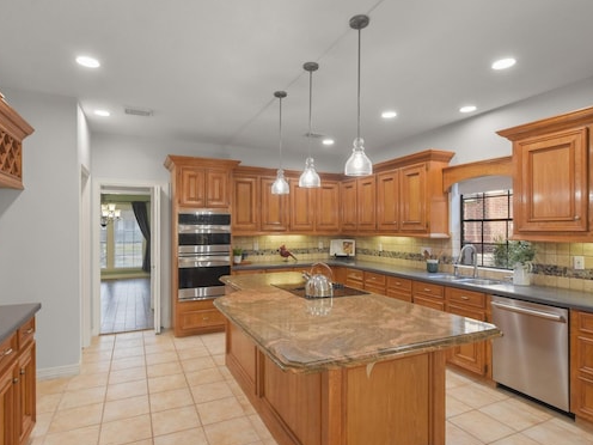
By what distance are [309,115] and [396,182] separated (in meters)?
1.63

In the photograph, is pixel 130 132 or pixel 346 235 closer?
pixel 130 132

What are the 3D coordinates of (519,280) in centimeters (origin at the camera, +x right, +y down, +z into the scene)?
(218, 57, 348)

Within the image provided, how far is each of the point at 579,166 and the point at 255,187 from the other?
3862mm

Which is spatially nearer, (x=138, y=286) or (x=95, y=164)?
(x=95, y=164)

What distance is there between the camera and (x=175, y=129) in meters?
4.70

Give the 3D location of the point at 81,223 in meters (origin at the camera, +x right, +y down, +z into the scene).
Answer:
(-2.49, 0.01, 4.02)

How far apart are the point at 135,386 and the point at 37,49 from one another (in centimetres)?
293

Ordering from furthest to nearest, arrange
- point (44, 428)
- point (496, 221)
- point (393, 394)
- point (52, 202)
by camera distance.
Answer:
1. point (496, 221)
2. point (52, 202)
3. point (44, 428)
4. point (393, 394)

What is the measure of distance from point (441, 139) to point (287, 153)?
251cm

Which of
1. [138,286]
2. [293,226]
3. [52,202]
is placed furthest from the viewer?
[138,286]

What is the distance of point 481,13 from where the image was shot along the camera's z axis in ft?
7.25

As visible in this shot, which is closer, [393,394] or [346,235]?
[393,394]

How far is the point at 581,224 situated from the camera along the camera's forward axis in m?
2.86

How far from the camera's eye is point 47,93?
3.40 metres

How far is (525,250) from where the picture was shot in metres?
3.47

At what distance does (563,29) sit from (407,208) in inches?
104

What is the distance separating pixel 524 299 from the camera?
296 centimetres

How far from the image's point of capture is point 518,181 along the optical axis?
3.33 m

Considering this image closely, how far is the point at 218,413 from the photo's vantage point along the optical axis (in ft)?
9.15

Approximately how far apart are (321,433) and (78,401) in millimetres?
2340

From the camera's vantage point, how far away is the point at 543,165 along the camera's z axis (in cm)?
314

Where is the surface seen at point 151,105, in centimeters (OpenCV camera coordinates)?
(-157, -125, 378)
